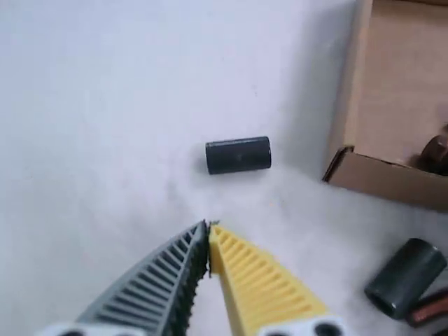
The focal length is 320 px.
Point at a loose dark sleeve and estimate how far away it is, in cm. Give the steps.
Location: (238, 155)
Opposite edges: (206, 159), (270, 152)
Apparent size = sqrt((270 - 206)^2 + (159 - 152)^2) = 64 px
Actual size ≈ 3.5 cm
Depth = focal length * actual size / apparent size = 320 * 3.5 / 64 = 17.5 cm
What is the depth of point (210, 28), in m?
0.228
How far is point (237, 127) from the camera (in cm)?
19.2
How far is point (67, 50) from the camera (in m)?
0.235
